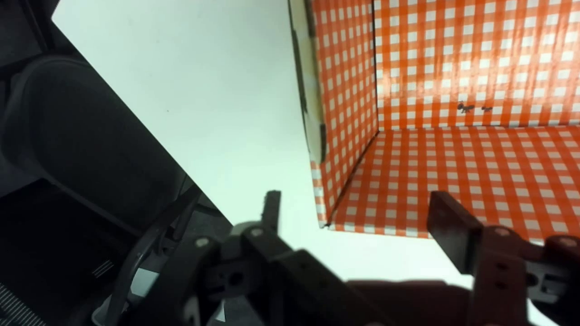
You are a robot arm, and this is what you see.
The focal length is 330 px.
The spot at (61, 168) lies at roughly 1073 mm from the camera.
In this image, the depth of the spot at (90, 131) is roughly 973 mm.
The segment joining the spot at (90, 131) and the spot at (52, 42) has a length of 782 mm.
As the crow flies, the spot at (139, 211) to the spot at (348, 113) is 1028 mm.
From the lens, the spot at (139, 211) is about 1060 mm away.
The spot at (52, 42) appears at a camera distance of 1444 mm.
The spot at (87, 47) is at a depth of 315 mm.
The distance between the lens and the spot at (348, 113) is 189 mm.
